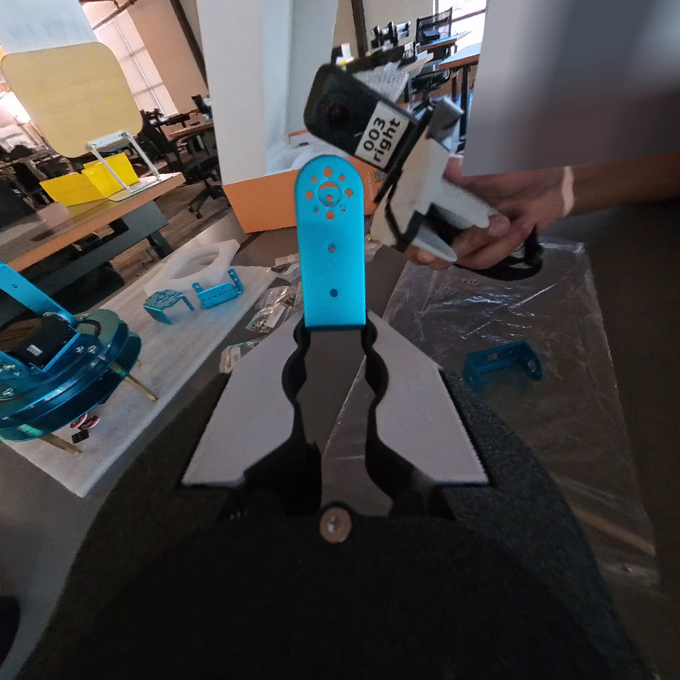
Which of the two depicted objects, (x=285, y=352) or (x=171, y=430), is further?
(x=285, y=352)

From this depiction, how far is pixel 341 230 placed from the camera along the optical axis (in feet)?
0.36

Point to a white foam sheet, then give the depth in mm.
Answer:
[165, 368], 308 mm

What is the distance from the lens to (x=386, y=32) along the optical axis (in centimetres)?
319.9

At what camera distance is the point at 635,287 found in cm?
24.1

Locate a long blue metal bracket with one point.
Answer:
(330,254)

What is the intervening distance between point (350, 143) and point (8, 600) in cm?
39.7

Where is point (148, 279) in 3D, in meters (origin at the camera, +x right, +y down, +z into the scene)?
(-0.328, -0.104, 0.490)

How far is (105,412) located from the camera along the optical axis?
0.917 ft

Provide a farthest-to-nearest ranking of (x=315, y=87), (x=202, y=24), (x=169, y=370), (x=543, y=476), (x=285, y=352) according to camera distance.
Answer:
(x=202, y=24)
(x=169, y=370)
(x=315, y=87)
(x=285, y=352)
(x=543, y=476)

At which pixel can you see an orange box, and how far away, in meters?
[265,206], 0.484 meters

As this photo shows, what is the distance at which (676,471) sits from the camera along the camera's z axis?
0.15 m

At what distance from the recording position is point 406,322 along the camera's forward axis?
0.28 meters

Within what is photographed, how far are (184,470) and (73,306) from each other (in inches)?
63.90

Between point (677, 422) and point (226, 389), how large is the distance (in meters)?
0.25

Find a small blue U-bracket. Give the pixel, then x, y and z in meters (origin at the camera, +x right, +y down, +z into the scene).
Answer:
[500, 364], at (0.122, 0.019, 0.216)

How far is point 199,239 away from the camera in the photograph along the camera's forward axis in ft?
1.87

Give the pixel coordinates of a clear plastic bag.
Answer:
[515,312]

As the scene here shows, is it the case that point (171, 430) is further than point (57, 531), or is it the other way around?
point (57, 531)

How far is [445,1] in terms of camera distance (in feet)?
13.37

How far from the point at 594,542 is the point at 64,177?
165.6 centimetres

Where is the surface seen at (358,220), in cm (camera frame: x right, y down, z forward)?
(0.7, -4.5, 10.8)
